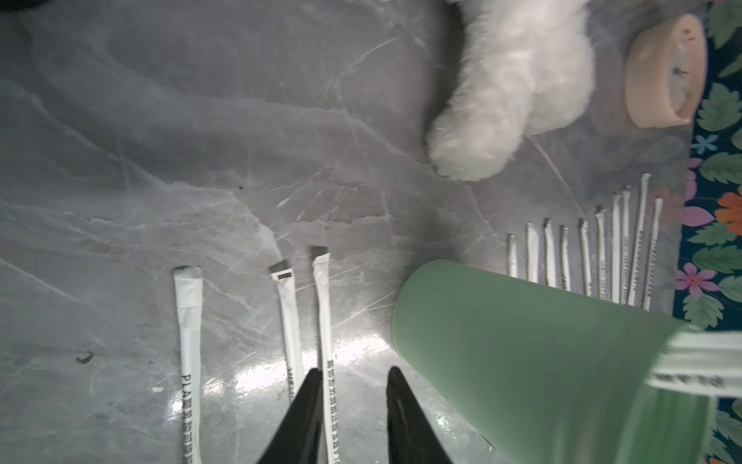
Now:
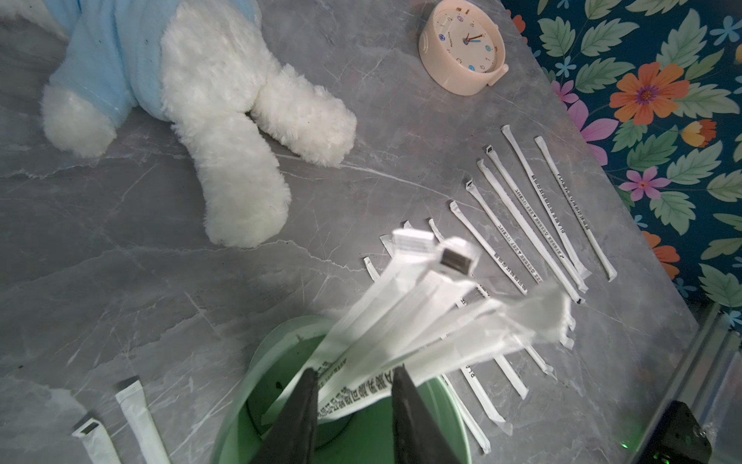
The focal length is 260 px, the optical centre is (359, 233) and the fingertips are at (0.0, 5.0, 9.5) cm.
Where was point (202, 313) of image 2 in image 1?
[387, 217]
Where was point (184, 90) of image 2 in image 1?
out of view
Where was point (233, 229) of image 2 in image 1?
[457, 155]
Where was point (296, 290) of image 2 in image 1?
[456, 235]
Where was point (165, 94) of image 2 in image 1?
out of view
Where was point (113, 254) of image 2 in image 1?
[339, 115]
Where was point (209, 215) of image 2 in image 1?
[446, 128]
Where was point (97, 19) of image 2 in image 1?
out of view
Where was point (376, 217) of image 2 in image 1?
[532, 202]
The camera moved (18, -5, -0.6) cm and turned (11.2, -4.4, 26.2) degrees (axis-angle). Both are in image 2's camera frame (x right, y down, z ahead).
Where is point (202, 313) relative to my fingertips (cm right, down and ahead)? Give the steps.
Match in image 1: (387, 217)
Lens distortion: small
With the camera's turn undone = (387, 217) rotated by (-11.2, 4.4, -26.2) degrees = (408, 251)
Disparity in x = 408 - 202 = 206 px
Pixels from centre = 408 - 359 = 49 px
Depth = (focal length · move right - pixels from centre · move ahead) / disparity = (260 · 18 - 49 · (-0.6)) / 206 = (4680 - (-29.4)) / 206 = 4709.4 / 206 = 22.9 cm
Right of the camera ≈ -13.8 cm
Down from the camera ≈ 6.6 cm
Offset = (right, down, depth) - fingertips = (-13.8, 6.6, 22.9) - (0.0, 5.0, 9.5) = (-13.8, 1.6, 13.4) cm
Would the fingertips close on that exact spot? no
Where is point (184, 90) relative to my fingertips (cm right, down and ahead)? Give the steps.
Match in image 1: out of view, so can't triangulate
Depth ≈ 18.4 cm
Right of the camera ≈ -12.3 cm
Down from the camera ≈ -9.5 cm
Offset = (right, down, depth) - fingertips = (-12.3, -9.5, 18.4) - (0.0, 5.0, 9.5) = (-12.3, -14.5, 8.9) cm
Would the fingertips close on that exact spot? no
